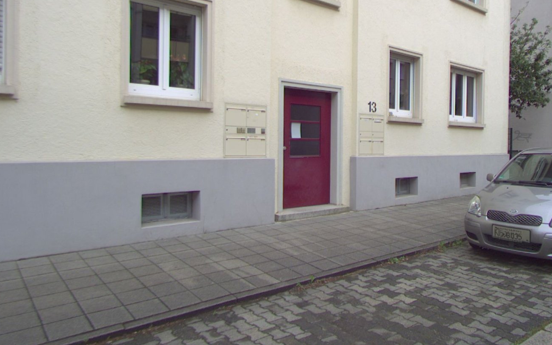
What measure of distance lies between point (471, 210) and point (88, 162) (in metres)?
5.18

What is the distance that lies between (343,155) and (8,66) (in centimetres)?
543

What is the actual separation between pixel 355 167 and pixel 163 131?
12.5 feet

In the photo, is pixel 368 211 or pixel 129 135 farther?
pixel 368 211

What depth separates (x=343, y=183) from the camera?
8151 mm

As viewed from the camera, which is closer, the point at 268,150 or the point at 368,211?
the point at 268,150

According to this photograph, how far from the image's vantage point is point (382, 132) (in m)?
8.56

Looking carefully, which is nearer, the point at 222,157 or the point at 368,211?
the point at 222,157

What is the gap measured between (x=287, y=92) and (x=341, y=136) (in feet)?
4.68

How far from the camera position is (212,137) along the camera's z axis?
634cm

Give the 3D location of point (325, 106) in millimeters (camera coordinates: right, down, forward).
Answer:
(956, -1227, 8028)

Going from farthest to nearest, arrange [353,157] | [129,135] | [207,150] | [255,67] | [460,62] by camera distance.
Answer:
[460,62] > [353,157] > [255,67] > [207,150] > [129,135]

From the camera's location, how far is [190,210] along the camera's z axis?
636 centimetres

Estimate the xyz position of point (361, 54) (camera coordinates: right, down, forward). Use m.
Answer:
(1.68, -2.24, 8.07)

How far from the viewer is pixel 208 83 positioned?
625cm

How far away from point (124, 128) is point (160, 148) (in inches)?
21.3

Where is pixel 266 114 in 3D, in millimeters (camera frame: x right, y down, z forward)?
(-148, -919, 6882)

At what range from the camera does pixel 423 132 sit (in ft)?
30.9

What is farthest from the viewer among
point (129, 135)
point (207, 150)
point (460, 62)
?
point (460, 62)

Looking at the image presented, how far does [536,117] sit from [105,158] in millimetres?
17721

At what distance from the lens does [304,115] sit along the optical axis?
30.5ft

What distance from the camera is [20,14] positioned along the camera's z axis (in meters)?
4.89

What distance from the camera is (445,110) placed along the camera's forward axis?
9939 mm
